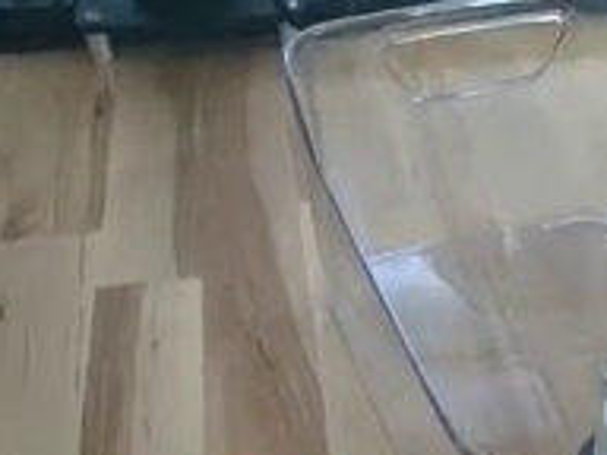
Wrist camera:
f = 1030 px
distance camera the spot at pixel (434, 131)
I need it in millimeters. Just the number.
538
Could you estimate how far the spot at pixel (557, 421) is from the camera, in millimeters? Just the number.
371
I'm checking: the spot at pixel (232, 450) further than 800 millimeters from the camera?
no
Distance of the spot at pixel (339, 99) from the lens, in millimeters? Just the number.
567
